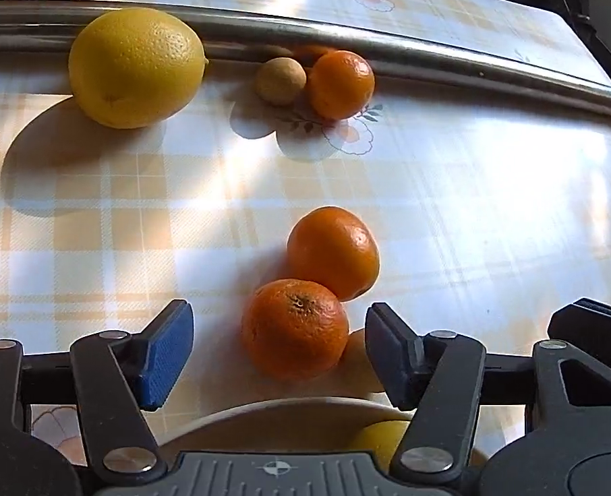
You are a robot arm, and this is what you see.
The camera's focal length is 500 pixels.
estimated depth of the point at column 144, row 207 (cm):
20.1
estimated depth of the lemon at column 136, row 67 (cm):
18.1
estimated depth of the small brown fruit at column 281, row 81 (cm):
24.0
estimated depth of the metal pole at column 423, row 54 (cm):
29.0
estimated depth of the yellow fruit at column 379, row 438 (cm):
15.5
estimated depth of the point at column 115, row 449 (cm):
6.3
